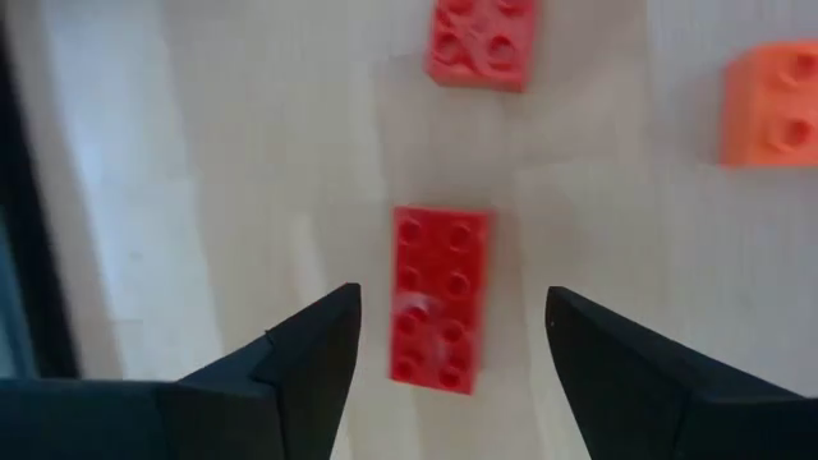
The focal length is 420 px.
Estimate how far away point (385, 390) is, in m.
0.171
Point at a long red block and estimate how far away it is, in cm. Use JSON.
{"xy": [439, 297], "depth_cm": 13.6}
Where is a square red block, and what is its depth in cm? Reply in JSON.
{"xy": [482, 41], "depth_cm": 12.6}
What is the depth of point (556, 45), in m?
0.136
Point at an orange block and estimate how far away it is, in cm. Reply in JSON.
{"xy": [771, 104], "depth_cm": 10.6}
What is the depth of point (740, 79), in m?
0.114
